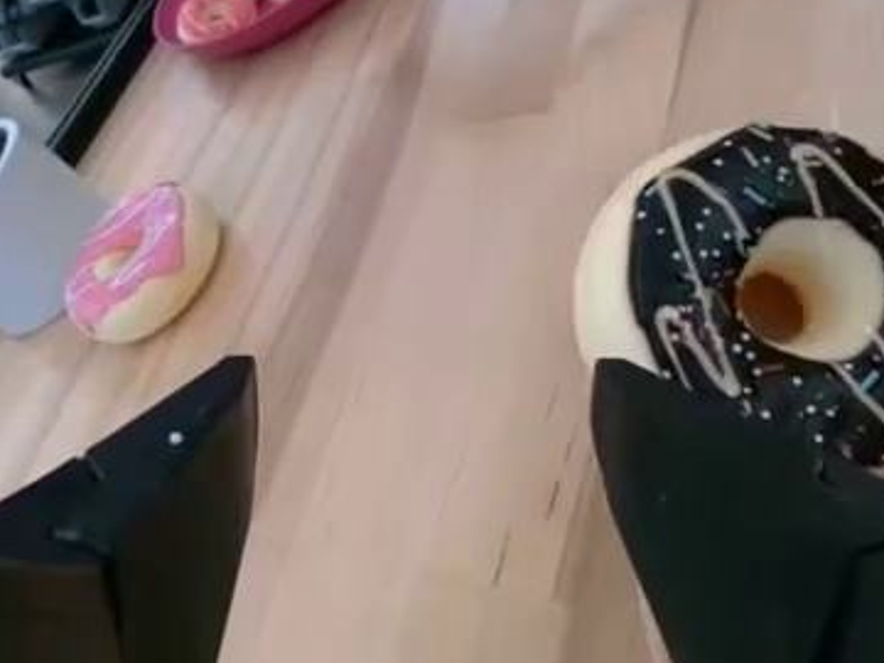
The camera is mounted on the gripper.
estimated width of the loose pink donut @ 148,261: 77 millimetres
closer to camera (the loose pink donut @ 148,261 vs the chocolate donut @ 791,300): the chocolate donut
